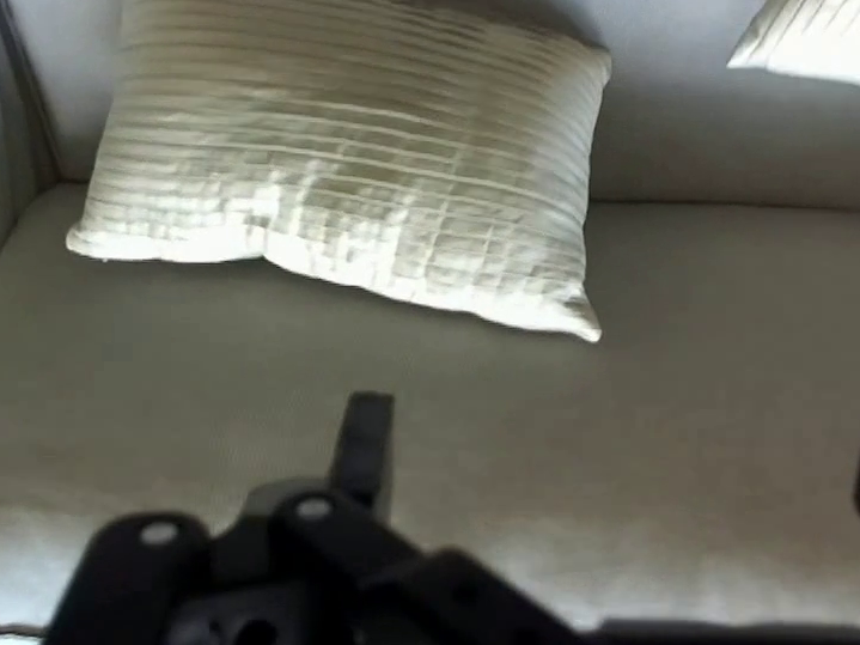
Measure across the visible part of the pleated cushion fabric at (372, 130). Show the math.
Physical size: about 37.8 cm
Edges: (116, 88), (587, 166)
Size in the image = sqrt((587 - 116)^2 + (166 - 88)^2) = 477 px
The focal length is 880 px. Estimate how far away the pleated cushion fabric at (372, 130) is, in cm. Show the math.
Distance from the camera = focal length * physical size / size in the image = 880 * 37.8 / 477 = 69.7 cm
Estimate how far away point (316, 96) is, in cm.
65.2
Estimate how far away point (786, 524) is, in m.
0.631
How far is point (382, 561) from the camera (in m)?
0.103
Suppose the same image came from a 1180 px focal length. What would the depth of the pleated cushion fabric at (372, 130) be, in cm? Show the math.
Distance from the camera = focal length * physical size / size in the image = 1180 * 37.8 / 477 = 93.5 cm
